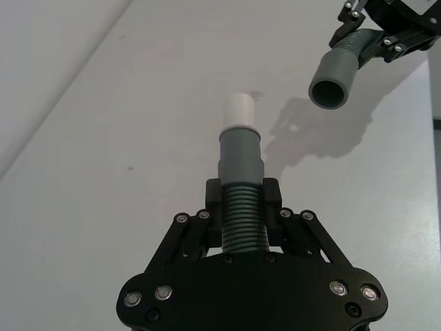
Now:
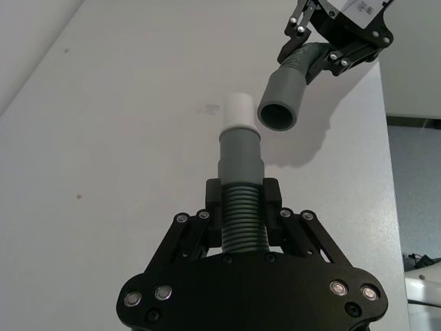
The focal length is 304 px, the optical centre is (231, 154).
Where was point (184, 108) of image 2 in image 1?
[226, 94]
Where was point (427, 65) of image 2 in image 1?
out of view
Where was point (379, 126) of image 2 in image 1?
[424, 124]
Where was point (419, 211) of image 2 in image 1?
out of view
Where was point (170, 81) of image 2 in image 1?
[214, 67]
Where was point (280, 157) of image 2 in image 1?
[319, 148]
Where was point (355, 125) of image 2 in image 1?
[398, 122]
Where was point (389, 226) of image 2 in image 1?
[426, 224]
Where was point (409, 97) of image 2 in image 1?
out of view
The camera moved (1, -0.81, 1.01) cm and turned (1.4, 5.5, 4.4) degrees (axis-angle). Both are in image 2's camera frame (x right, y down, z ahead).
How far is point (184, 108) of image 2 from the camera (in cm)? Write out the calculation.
Match in image 1: (226, 94)
Lens distortion: small
With the camera's turn undone = (226, 94) rotated by (-1.4, -5.5, -4.4) degrees = (192, 103)
Parallax in x = 192 - 184 = 8 px, too small to triangulate
Depth by eye ≈ 39.4 cm
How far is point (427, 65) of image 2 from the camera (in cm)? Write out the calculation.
Match in image 1: out of view, so can't triangulate
Depth by eye ≈ 95.6 cm
